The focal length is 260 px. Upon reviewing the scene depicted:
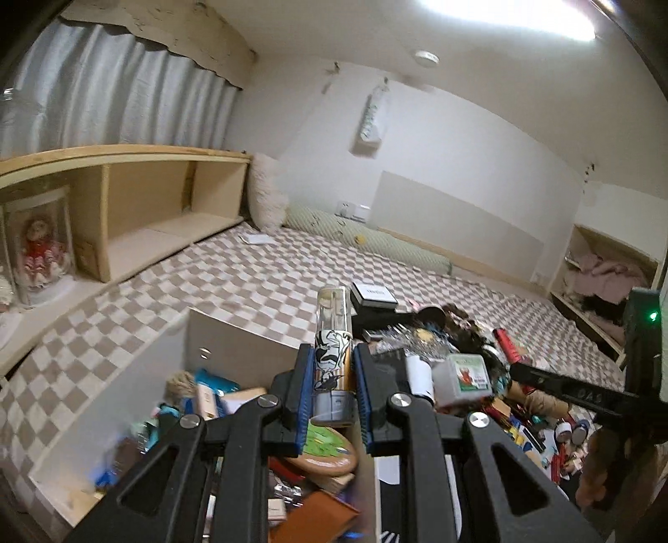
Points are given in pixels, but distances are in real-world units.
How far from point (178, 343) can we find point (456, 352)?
571 millimetres

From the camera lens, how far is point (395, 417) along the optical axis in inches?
2.89

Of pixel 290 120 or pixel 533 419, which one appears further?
pixel 290 120

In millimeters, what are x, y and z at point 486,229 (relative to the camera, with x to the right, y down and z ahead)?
(886, -329, 1249)

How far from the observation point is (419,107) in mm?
1024

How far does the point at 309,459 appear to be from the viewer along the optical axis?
0.662 feet

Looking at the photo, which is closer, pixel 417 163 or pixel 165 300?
pixel 165 300

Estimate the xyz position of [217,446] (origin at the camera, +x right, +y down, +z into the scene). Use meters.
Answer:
(-0.035, 0.049, 0.062)

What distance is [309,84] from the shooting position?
3.367 ft

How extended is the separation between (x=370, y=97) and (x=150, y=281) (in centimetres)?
125.3

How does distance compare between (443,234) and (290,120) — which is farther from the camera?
(443,234)

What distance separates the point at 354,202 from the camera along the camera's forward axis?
4.195ft

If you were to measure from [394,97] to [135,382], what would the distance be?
144.3 cm

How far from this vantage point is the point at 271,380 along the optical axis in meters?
0.335

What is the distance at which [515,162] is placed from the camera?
106.0 cm

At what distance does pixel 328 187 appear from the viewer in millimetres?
1258

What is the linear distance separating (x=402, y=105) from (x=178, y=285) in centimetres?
127.5

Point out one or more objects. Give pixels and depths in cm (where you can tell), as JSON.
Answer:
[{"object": "box", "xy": [233, 351], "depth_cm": 32.5}, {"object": "clear lighter", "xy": [332, 359]}]
